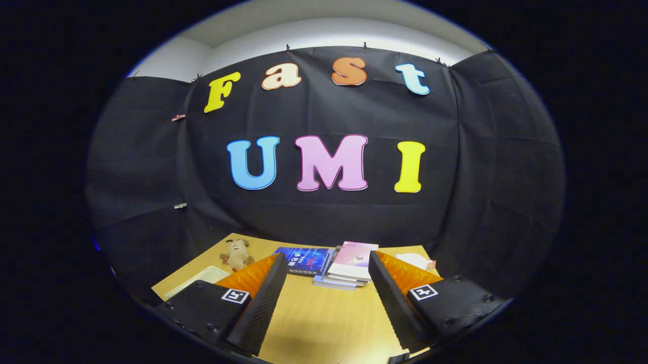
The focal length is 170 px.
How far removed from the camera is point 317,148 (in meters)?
0.783

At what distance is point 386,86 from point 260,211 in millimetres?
1055

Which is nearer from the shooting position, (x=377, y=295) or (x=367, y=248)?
(x=377, y=295)

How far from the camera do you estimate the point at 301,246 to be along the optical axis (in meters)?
0.866

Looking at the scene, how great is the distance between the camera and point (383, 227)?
2.785 ft

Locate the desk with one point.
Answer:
(324, 323)

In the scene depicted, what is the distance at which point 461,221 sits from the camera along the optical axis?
71.8 cm

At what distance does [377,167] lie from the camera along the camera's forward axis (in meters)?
0.781

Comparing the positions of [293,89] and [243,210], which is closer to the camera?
[293,89]

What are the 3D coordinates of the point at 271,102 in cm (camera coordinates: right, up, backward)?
(-30.6, 53.3, -74.4)

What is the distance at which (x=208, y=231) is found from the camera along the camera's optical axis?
1.004m

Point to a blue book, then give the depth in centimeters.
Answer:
[302, 260], 61.4 centimeters

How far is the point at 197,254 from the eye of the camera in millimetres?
877

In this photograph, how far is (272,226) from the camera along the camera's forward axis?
3.029 feet

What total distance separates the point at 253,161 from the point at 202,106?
698mm

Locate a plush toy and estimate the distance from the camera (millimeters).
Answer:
(236, 256), 612 millimeters

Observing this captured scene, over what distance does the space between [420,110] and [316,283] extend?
3.378ft

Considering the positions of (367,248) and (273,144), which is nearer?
(367,248)

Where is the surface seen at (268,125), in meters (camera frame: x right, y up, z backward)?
(-0.318, 0.382, -0.778)

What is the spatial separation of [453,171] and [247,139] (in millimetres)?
1172
